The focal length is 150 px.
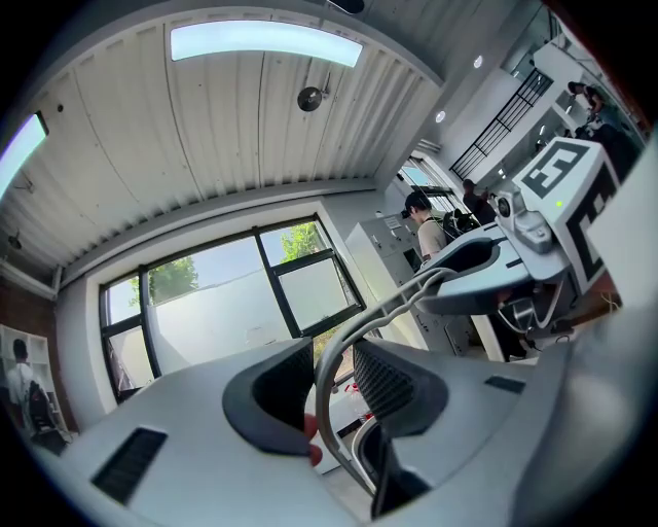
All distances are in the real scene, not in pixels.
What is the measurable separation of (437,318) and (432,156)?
756.0cm

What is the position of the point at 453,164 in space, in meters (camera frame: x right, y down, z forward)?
(5.420, -4.320, 5.121)

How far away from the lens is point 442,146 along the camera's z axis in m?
5.163

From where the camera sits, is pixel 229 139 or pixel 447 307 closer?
pixel 447 307

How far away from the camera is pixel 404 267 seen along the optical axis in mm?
1477

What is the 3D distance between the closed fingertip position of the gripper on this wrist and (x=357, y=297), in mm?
1920

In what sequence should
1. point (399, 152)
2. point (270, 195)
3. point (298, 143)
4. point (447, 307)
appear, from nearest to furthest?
1. point (447, 307)
2. point (298, 143)
3. point (270, 195)
4. point (399, 152)

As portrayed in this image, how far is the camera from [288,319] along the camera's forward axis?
1.614m

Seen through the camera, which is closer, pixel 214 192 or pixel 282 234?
pixel 214 192

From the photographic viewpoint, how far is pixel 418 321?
1270 millimetres

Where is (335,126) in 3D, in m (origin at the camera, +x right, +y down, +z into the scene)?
(0.052, -1.546, 1.437)

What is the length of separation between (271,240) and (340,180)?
140.5 cm

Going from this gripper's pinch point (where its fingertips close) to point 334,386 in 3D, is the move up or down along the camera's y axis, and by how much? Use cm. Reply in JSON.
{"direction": "down", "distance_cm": 126.3}

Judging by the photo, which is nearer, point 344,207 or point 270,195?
point 270,195

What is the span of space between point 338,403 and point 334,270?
60.87 inches

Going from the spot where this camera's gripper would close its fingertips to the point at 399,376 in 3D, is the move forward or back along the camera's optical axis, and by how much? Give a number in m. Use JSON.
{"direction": "back", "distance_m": 0.050}

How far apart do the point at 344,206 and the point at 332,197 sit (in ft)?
0.778

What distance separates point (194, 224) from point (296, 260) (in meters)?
1.325

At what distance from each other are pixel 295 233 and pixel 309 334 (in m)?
1.361

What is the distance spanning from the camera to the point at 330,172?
2.101 m

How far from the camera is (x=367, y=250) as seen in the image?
1564 mm

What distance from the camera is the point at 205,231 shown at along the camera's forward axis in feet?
4.991

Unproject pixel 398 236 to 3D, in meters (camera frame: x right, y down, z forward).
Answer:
(0.747, -0.285, 1.634)

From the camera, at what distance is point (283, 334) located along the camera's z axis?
1.591 metres

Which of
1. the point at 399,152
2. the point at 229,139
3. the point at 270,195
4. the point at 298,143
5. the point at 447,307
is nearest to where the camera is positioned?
the point at 447,307

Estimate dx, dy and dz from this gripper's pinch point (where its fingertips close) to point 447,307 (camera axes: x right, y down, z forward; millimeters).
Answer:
(91, -15, 1)

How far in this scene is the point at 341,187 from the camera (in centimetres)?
223.1
